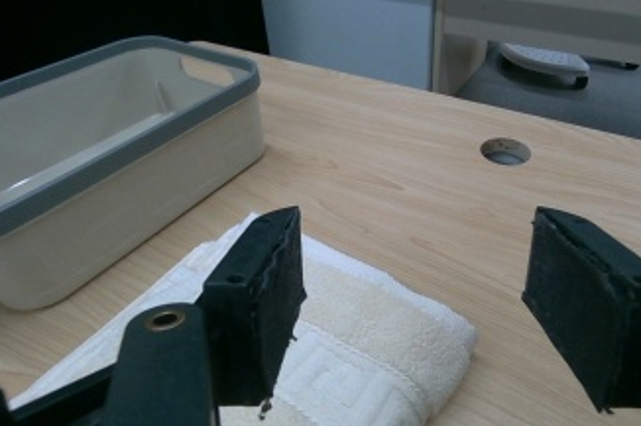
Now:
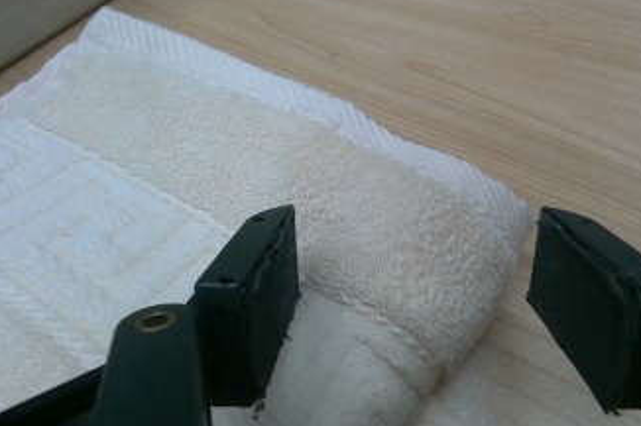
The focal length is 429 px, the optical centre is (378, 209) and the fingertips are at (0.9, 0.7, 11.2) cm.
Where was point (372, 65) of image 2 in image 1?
[390, 239]
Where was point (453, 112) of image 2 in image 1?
[438, 271]
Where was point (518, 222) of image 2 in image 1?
[469, 337]
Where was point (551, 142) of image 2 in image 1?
[493, 291]
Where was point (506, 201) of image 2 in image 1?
[463, 325]
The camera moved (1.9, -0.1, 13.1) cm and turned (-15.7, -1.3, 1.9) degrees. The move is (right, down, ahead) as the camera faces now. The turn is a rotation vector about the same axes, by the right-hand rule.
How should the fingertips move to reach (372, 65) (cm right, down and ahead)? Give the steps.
Same point in image 1: (390, 239)
Lens distortion: small
With the camera's turn undone = (390, 239) rotated by (15.7, 1.3, -1.9) degrees = (399, 120)
Shift in y = 120 - 65 = 55 px
Pixels from centre = 120 - 209 = -89 px
Depth = (focal length * move down - pixels from centre * move ahead) / shift = (429 * (-0.1) - (-89) * 13.1) / 55 = (-42.9 - (-1165.9)) / 55 = 1123 / 55 = 20.4 cm
Right of the camera = (x - centre x) * depth / focal length = (372 - 378) * 20.4 / 429 = -0.3 cm
Down from the camera = (y - centre y) * depth / focal length = (65 - 209) * 20.4 / 429 = -6.8 cm
Offset = (right, down, depth) - fingertips = (-0.3, -6.8, 20.4) - (0.9, 0.7, 11.2) = (-1.2, -7.5, 9.2) cm
Between the fingers? no
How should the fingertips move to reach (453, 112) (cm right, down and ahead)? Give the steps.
Same point in image 1: (438, 271)
Lens distortion: small
With the camera's turn undone = (438, 271) rotated by (15.7, 1.3, -1.9) degrees = (448, 151)
Shift in y = 151 - 112 = 39 px
Pixels from centre = 151 - 209 = -58 px
Depth = (focal length * move down - pixels from centre * move ahead) / shift = (429 * (-0.1) - (-58) * 13.1) / 39 = (-42.9 - (-759.8)) / 39 = 716.9 / 39 = 18.4 cm
Right of the camera = (x - centre x) * depth / focal length = (453 - 378) * 18.4 / 429 = 3.2 cm
Down from the camera = (y - centre y) * depth / focal length = (112 - 209) * 18.4 / 429 = -4.2 cm
Offset = (right, down, depth) - fingertips = (3.2, -4.2, 18.4) - (0.9, 0.7, 11.2) = (2.3, -4.9, 7.2) cm
Between the fingers? no
